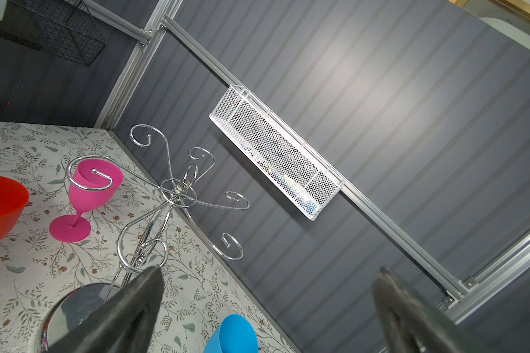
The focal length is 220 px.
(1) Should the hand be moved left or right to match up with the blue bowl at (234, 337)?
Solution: left
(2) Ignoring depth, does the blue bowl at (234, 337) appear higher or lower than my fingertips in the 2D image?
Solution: lower
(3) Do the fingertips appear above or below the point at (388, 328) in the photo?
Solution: above
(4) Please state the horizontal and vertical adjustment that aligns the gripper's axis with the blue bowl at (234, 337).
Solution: 6.4 cm left, 39.8 cm down
